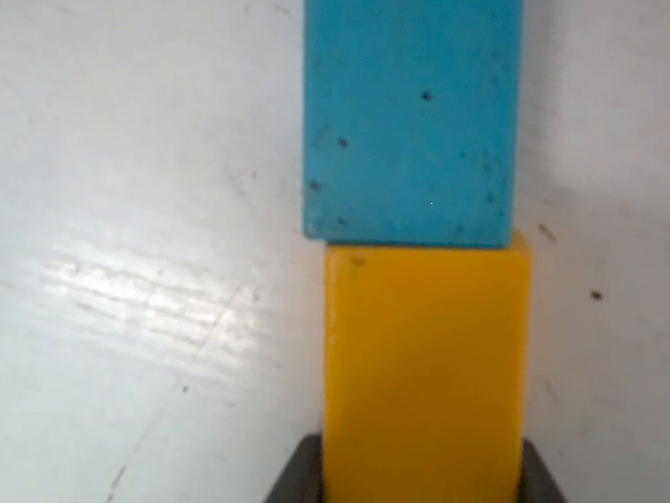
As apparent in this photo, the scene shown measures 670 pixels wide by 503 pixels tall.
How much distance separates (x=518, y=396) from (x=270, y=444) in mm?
46

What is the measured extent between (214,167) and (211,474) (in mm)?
51

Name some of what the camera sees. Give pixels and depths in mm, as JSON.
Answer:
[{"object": "long orange bar", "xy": [425, 340], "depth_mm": 80}]

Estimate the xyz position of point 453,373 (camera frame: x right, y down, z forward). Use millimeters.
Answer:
(17, 15, 80)

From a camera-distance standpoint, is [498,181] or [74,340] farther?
[74,340]

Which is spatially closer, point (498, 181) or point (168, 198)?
point (498, 181)

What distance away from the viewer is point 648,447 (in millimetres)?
99

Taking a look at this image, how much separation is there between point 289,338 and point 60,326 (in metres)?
0.038

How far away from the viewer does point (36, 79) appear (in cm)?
9.0

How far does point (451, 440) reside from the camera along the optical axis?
0.083m

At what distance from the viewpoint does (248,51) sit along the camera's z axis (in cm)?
8.6

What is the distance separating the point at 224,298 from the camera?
0.099 metres

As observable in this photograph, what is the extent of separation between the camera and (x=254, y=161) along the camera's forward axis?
0.092 meters

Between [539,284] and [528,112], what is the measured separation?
27 millimetres

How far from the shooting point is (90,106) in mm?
91

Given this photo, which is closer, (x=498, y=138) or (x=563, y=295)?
(x=498, y=138)

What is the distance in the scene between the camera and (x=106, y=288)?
10.0cm

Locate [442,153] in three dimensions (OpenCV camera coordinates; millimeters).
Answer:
(15, -13, 74)
